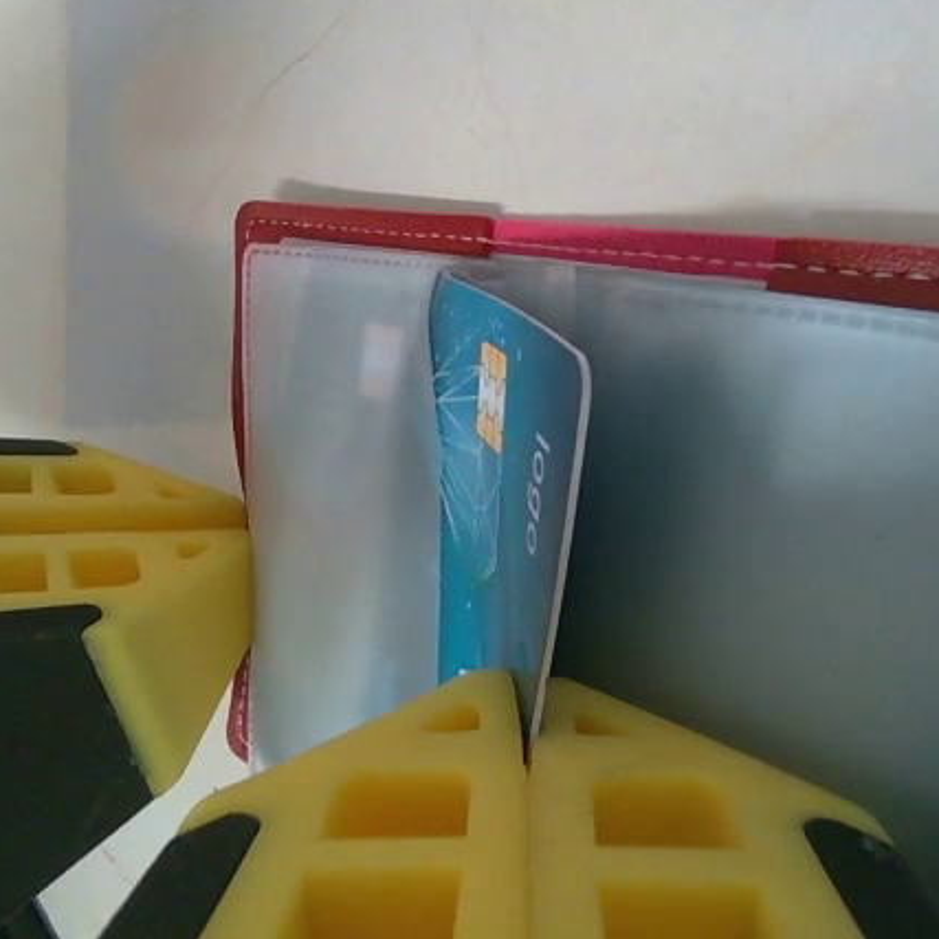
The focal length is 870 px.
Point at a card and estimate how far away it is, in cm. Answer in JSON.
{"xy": [511, 381], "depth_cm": 8.8}
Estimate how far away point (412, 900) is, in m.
0.059
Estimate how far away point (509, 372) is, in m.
0.088
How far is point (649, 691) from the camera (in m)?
0.096
